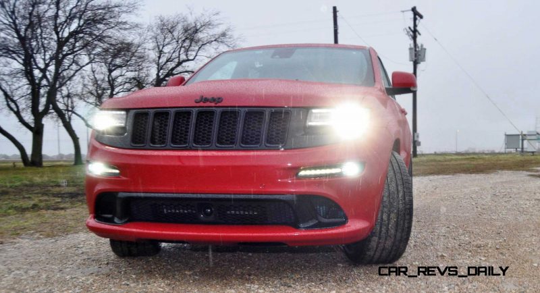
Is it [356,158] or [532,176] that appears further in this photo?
[532,176]

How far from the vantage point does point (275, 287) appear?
3084 millimetres

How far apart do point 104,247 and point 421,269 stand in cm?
256

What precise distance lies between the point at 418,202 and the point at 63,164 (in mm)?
29139

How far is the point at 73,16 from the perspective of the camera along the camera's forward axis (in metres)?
25.9

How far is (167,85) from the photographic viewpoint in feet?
14.1

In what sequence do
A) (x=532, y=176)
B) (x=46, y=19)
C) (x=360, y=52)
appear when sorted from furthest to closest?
1. (x=46, y=19)
2. (x=532, y=176)
3. (x=360, y=52)

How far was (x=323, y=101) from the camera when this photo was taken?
3.06 meters

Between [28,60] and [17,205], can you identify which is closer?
[17,205]

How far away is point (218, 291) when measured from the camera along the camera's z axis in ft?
9.82

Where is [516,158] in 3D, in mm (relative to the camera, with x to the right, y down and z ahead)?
(12369, 594, 26391)

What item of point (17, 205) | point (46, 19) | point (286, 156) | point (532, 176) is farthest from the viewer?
point (46, 19)

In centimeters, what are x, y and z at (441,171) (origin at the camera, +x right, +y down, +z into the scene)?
(489, 72, 1502)

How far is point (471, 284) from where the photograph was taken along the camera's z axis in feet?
10.2

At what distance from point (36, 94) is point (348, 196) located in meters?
27.3

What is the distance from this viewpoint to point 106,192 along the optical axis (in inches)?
126

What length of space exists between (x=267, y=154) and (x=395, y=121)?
1.33 m

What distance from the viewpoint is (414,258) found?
378 cm

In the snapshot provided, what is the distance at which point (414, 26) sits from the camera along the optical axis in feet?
105

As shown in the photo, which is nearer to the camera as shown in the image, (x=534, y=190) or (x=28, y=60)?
(x=534, y=190)

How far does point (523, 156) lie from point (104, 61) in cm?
2273

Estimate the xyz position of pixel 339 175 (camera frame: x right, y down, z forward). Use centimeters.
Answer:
(39, 16, 294)

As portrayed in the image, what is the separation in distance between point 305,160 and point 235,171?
1.28 ft
